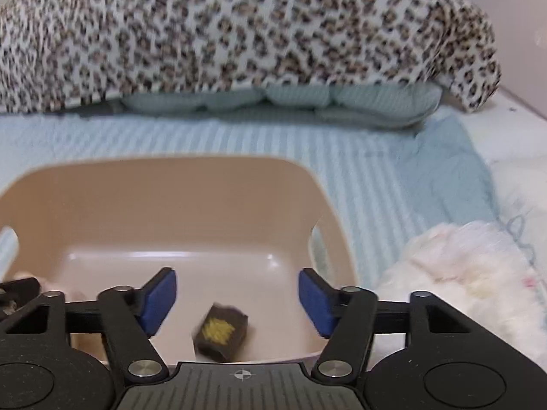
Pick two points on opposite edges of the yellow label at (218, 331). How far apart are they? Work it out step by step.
Real span ≈ 2.3 cm
Edge pixels: (204, 324), (230, 337)
Span in the image = √((230 − 204)² + (337 − 324)²) = 29 px
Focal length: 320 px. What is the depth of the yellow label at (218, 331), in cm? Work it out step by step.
Depth = focal length × real span ÷ span in the image = 320 × 2.3 ÷ 29 = 25.4 cm
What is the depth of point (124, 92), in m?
0.595
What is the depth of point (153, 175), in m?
0.305
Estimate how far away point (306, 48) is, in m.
0.518
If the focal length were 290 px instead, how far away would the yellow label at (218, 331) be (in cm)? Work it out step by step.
Depth = focal length × real span ÷ span in the image = 290 × 2.3 ÷ 29 = 23.0 cm
